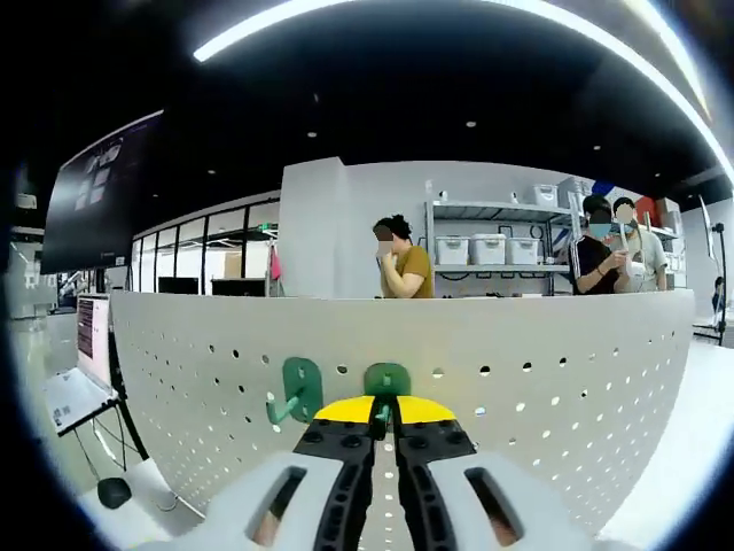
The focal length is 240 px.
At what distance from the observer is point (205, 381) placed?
0.447ft

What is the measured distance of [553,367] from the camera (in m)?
0.104

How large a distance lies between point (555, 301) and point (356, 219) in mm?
2653

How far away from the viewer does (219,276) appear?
10.687 ft

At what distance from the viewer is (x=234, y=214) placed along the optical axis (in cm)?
321.8

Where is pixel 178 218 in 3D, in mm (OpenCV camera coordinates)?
(-3788, -1170, 3242)

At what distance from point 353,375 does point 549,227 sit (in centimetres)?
298.8

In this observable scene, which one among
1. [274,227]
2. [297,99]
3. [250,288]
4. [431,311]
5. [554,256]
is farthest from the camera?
[274,227]

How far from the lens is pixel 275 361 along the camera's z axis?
0.126 meters

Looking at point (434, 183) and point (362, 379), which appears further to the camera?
point (434, 183)

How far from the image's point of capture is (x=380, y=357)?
0.385ft

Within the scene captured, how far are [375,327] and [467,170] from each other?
2.898 metres

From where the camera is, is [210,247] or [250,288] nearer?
[250,288]

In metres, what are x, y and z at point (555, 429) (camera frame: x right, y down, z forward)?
(0.111, 0.095, 0.102)

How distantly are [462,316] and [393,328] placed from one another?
1.34 inches

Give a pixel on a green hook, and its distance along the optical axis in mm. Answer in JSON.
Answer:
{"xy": [388, 381], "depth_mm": 115}

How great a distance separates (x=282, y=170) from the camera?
280.4 cm

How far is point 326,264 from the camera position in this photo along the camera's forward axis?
2561 millimetres
